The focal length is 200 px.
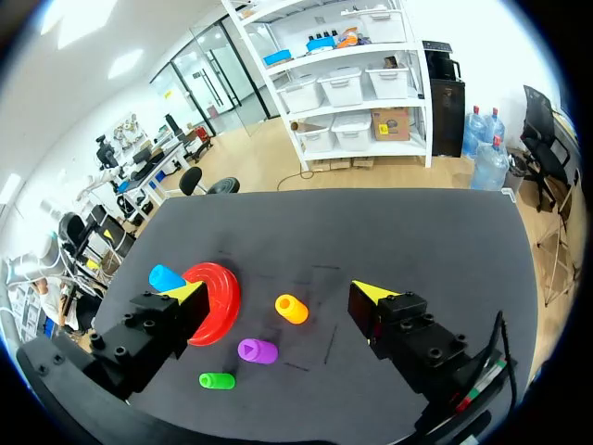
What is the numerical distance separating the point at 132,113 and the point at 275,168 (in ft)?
13.467

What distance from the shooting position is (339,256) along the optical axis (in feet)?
0.991

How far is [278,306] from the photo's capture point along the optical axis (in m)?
0.231

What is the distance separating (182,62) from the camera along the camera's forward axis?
114.54 inches

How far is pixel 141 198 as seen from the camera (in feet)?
10.584

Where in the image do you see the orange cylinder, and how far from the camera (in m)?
(290, 307), 0.224 m

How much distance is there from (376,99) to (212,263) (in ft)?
4.404

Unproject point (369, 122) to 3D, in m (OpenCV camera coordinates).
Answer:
(0.623, -0.697, 1.242)

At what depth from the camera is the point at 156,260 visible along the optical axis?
49.9cm

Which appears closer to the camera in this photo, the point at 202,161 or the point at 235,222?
the point at 235,222

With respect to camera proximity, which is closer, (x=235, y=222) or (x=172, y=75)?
(x=235, y=222)

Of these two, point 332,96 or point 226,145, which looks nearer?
point 332,96

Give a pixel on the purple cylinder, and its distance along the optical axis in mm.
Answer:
(257,350), 195 mm

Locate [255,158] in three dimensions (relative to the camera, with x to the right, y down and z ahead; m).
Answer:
(-0.386, -0.743, 2.434)

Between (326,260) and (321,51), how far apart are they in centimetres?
127.0

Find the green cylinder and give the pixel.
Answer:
[218, 382]

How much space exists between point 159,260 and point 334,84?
1322 millimetres

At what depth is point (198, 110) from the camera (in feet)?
12.464

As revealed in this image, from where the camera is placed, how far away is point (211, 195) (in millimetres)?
611

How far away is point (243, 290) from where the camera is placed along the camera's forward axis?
327 mm
